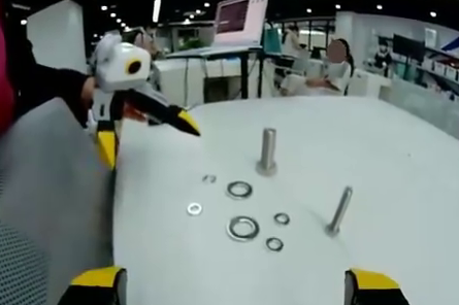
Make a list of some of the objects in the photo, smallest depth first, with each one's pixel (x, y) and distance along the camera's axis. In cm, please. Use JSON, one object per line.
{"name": "metal washer", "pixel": [274, 244], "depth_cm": 21.9}
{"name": "metal bolt", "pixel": [332, 229], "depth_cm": 22.6}
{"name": "metal washer", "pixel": [231, 232], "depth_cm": 23.5}
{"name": "metal washer", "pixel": [281, 218], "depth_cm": 25.0}
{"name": "metal washer", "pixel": [194, 209], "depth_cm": 26.5}
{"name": "metal washer", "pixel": [233, 188], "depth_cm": 30.1}
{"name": "metal bolt", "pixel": [266, 166], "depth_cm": 31.6}

